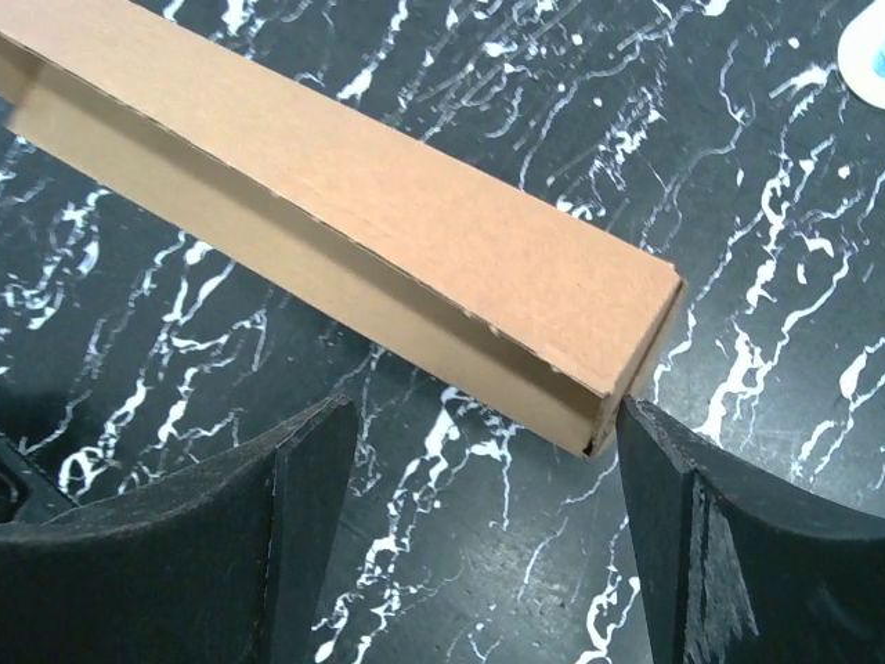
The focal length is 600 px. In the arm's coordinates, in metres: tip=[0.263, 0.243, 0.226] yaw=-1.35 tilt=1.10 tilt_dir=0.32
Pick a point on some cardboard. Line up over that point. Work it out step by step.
Cardboard: pixel (519, 303)
Going straight down, the gripper lands at: (568, 443)
Offset right in the image: about 0.010 m, ignoring height (the point only appears left of the landing spot because of the viewpoint)
Offset up in the image: about 0.026 m
Image right, in the arm's axes = (cos(yaw), sin(yaw)) = (cos(-1.35), sin(-1.35)) = (0.219, -0.976)
Image up, in the arm's axes = (-sin(yaw), cos(yaw)) = (0.976, 0.219)
Move = offset right * image right + offset up * image up = 0.010 * (0.219, -0.976) + 0.026 * (0.976, 0.219) = (0.028, -0.004) m
Goal = tip + move = (0.263, 0.243) + (0.028, -0.004) = (0.291, 0.239) m
Distance to move = sqrt(0.028^2 + (-0.004)^2) = 0.028 m
Lined up already (within 0.02 m)? 0.028 >= 0.02, so no
